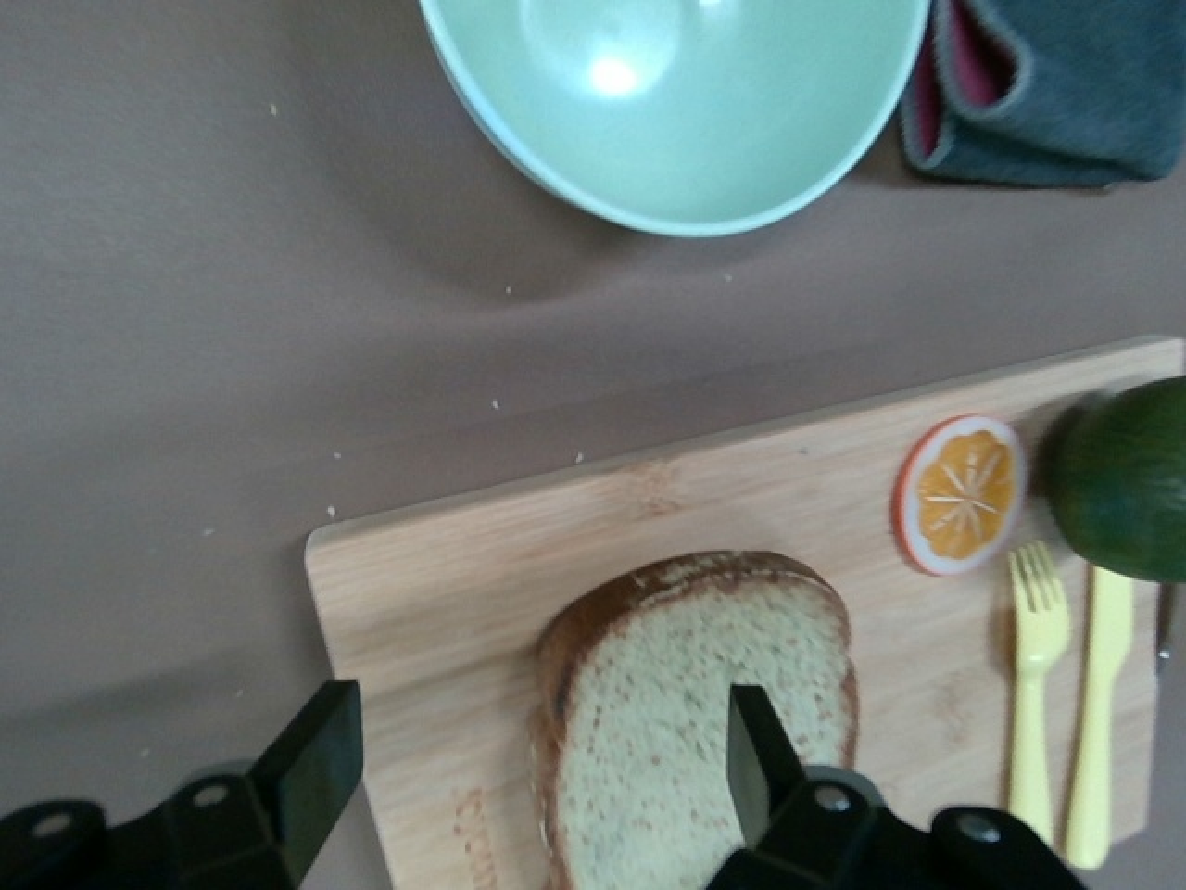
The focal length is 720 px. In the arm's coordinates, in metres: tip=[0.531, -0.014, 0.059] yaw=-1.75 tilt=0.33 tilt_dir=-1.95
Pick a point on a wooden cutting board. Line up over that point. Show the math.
Wooden cutting board: pixel (464, 557)
Going straight down, the gripper lands at: (505, 625)
Gap right in the image: about -0.011 m
Gap up in the image: about 0.022 m
Image right, in the arm's axes = (cos(yaw), sin(yaw)) = (cos(-1.75), sin(-1.75)) = (-0.178, -0.984)
Image up, in the arm's axes = (-sin(yaw), cos(yaw)) = (0.984, -0.178)
Move = gap right * image right + gap up * image up = -0.011 * (-0.178, -0.984) + 0.022 * (0.984, -0.178) = (0.024, 0.007) m
Goal = tip + move = (0.531, -0.014) + (0.024, 0.007) = (0.555, -0.007) m
Length of the move = sqrt(0.024^2 + 0.007^2) = 0.025 m
Lined up to begin with (within 0.02 m)? 0.025 >= 0.02, so no
